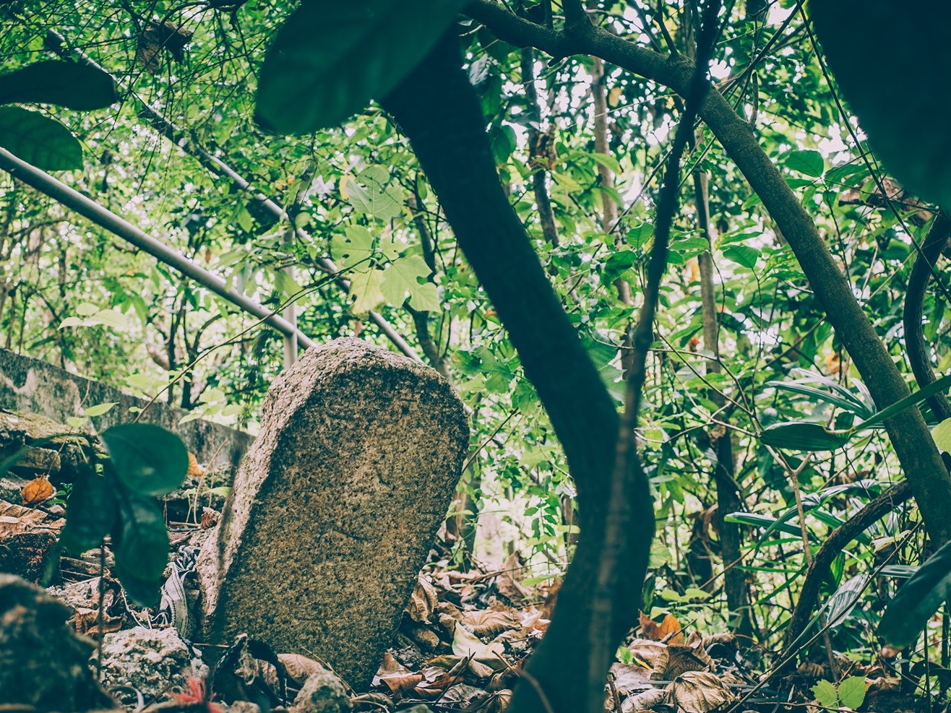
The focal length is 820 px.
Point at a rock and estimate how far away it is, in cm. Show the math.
Position in the image: (336, 508)
Edges: (277, 649), (395, 354)
Span in pixels = √((395 − 277)² + (649 − 354)²) = 318 px
True span ≈ 48.9 cm
Distance = focal length × true span / span in pixels = 820 × 48.9 / 318 = 126.1 cm
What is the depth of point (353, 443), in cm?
124.7
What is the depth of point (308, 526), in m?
1.24
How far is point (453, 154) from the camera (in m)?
0.63
